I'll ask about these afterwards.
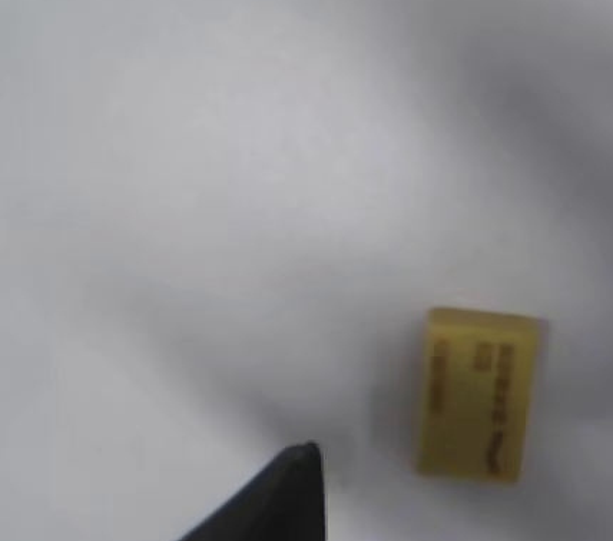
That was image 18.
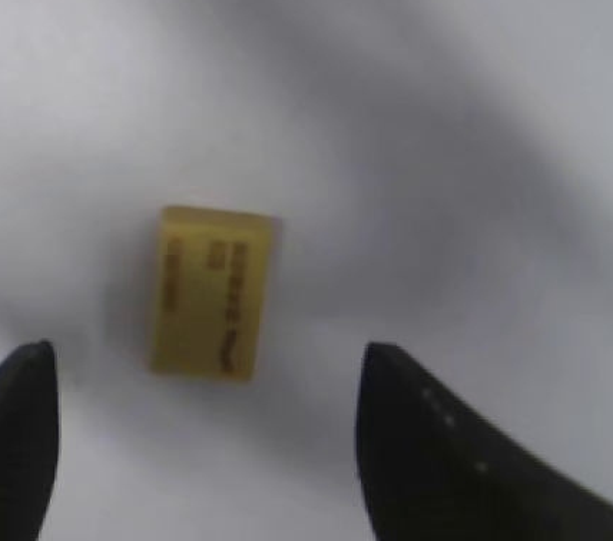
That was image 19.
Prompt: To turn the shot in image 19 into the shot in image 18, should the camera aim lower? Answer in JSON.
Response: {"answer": "no"}

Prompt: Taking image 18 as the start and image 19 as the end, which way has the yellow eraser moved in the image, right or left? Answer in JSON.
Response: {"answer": "left"}

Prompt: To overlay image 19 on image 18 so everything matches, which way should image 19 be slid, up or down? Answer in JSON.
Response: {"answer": "down"}

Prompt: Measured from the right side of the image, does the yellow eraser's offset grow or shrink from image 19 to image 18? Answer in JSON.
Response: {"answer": "shrink"}

